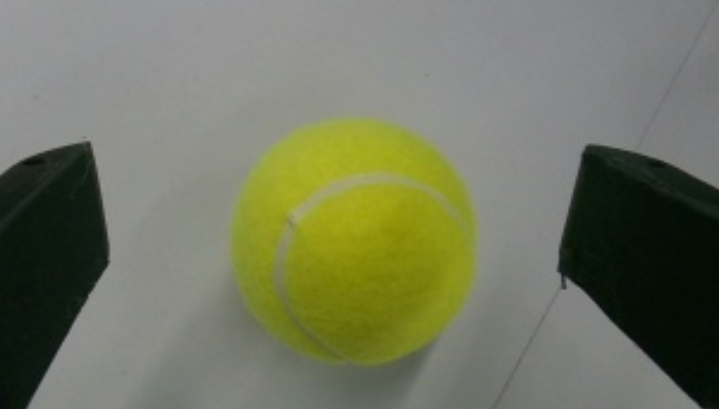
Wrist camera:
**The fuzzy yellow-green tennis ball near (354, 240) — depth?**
Around 11.3 centimeters.

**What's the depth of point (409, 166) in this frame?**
It's 12.4 centimeters away.

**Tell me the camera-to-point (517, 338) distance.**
Depth: 18.0 centimeters.

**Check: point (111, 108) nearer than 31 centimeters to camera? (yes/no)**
yes

